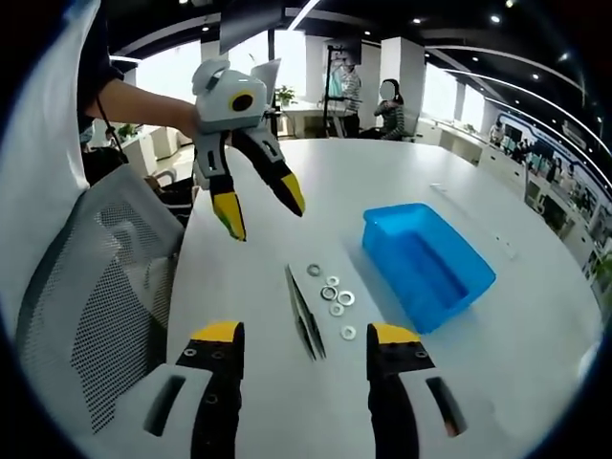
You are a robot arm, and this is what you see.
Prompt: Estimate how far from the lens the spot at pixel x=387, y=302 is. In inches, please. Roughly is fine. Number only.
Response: 8

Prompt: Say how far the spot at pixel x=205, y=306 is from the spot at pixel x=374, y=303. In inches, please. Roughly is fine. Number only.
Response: 7

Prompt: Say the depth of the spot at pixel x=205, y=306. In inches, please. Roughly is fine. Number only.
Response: 8

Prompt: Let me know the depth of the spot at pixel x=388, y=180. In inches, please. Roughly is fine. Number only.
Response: 18

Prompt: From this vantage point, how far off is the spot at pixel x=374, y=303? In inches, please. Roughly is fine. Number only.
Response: 8

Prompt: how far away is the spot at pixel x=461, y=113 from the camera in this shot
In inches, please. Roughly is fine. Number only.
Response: 134

